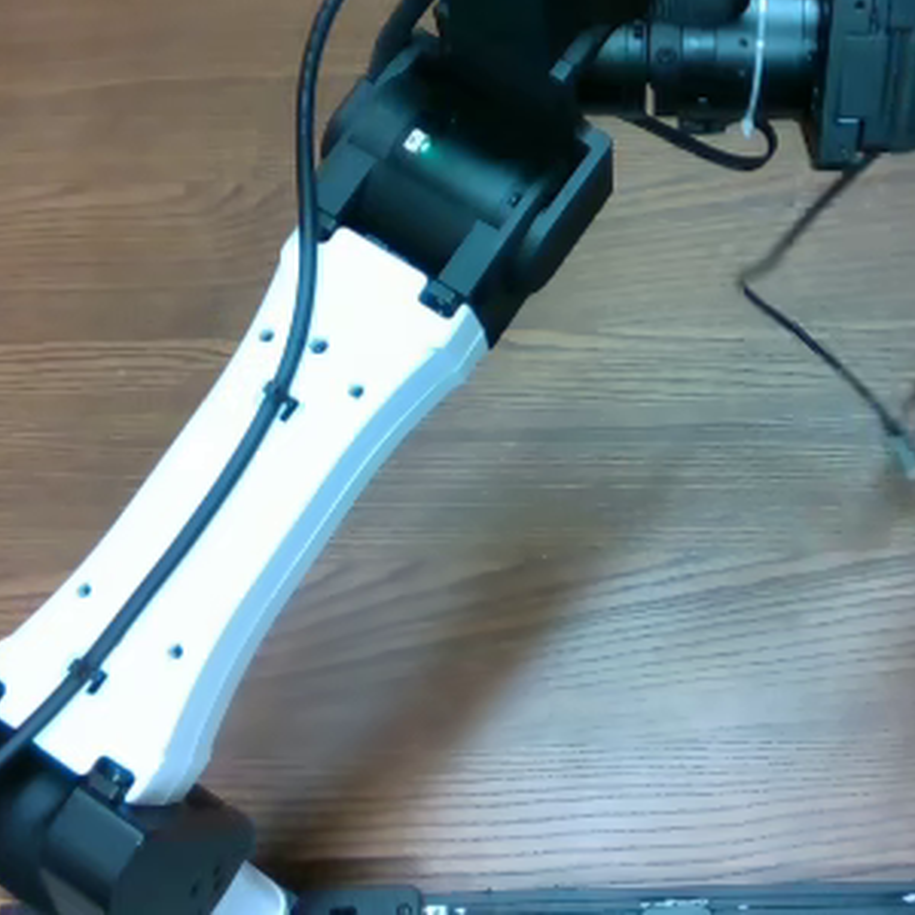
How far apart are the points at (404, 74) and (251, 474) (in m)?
0.141
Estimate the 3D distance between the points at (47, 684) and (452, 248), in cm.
17.5
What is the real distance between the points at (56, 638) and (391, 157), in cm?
17.7
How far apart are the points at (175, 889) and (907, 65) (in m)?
0.359
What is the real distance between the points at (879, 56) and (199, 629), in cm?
28.2
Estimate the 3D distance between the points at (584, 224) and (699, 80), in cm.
6.2
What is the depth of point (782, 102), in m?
0.473
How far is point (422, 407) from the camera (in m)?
0.461
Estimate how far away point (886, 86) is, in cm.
46.7
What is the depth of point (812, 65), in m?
0.462
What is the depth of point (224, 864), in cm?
47.5
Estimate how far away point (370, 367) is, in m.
0.426
